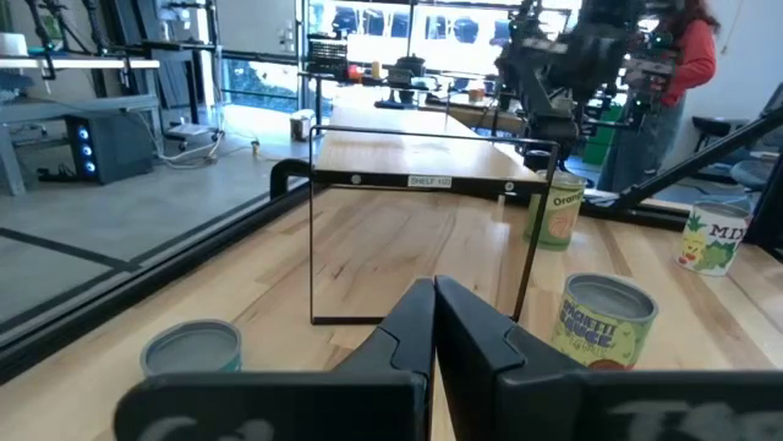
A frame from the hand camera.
> If this photo were mirrored left-to-right, would the grey-topped can near (191,349) appear on the right or left of the green-labelled can near (606,319)?
Right.
> If the wrist camera were aimed at the grey-topped can near (191,349), which way should it pan to aim at the green-labelled can near (606,319), right or left?
Right.
